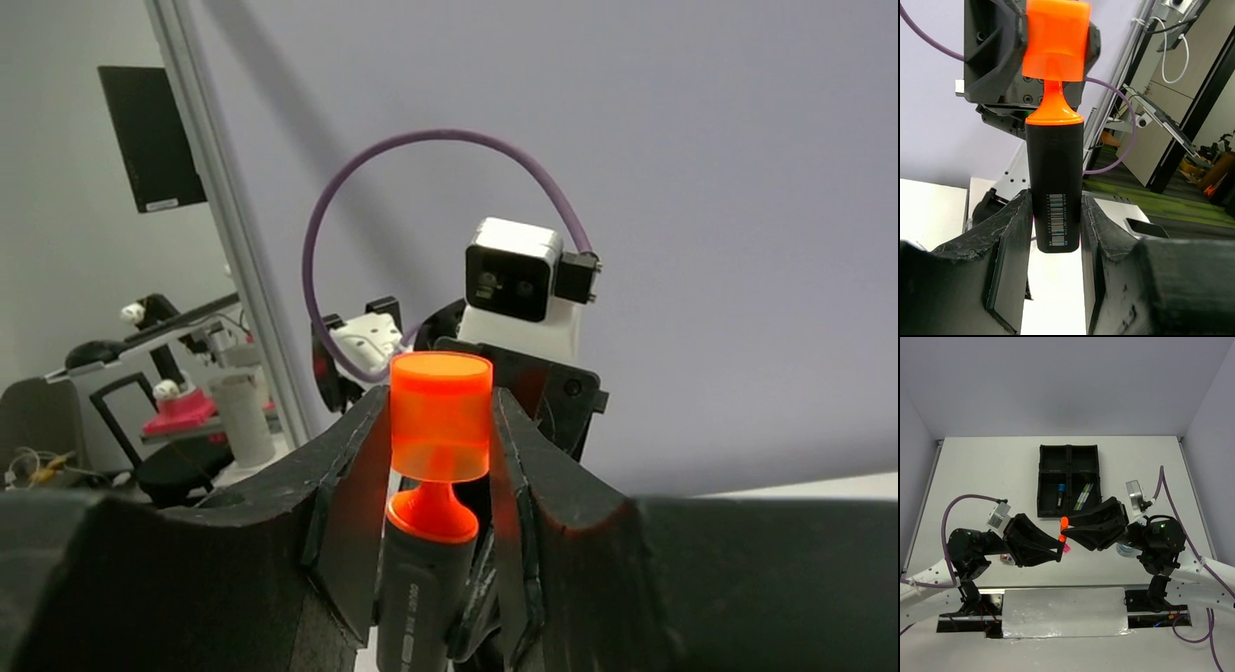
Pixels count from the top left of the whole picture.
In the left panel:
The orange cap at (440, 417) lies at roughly 13.1 centimetres from the camera.
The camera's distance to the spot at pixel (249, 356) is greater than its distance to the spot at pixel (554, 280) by 79.6 centimetres.
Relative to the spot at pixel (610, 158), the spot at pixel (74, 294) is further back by 164.0 centimetres.
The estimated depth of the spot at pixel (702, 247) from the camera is 71.4 centimetres.
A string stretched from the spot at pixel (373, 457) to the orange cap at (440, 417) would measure 2.8 centimetres.
